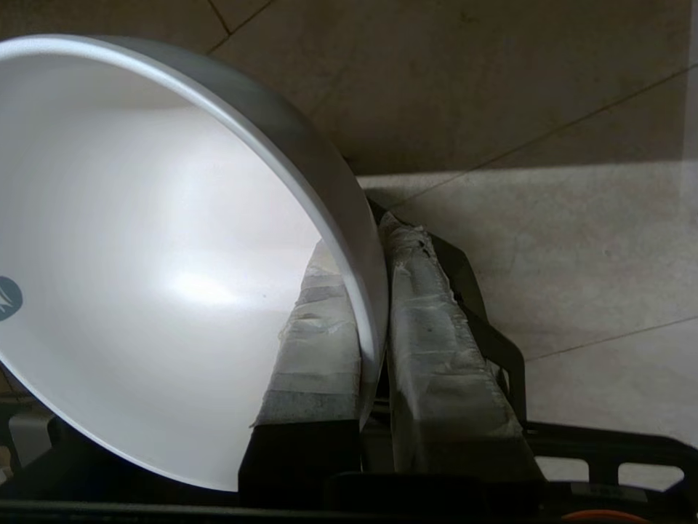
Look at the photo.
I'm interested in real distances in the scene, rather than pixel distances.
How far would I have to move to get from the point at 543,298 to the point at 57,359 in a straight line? Roughly 703 mm
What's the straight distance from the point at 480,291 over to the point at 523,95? Roughly 297 mm
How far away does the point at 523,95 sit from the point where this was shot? Roughly 614 mm
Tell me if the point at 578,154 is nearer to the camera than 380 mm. No
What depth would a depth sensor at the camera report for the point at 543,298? Roughly 734 mm
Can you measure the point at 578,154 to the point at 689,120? Roughly 123 mm
